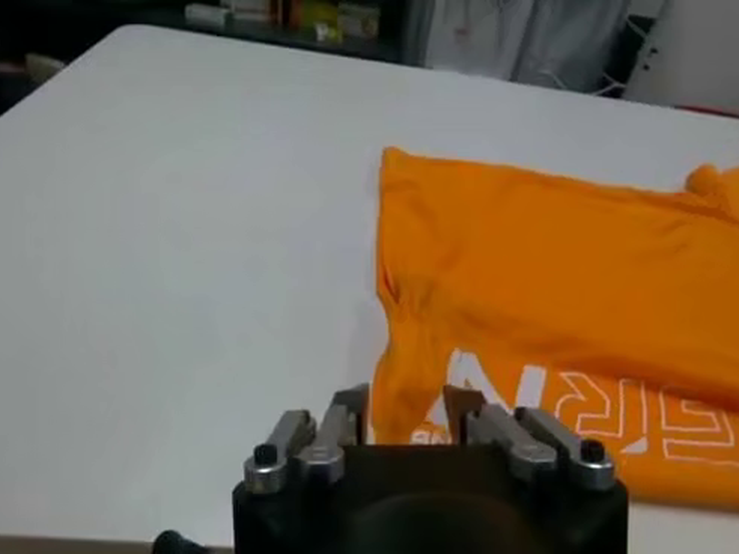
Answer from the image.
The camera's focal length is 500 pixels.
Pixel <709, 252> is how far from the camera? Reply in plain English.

Pixel <709, 252> sits 42.3 centimeters from the camera.

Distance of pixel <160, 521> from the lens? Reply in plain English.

The distance from the camera to pixel <160, 521> comes out to 21.7 centimeters.

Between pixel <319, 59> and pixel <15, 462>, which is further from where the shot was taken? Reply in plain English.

Out of pixel <15, 462> and pixel <319, 59>, the one further from the camera is pixel <319, 59>.

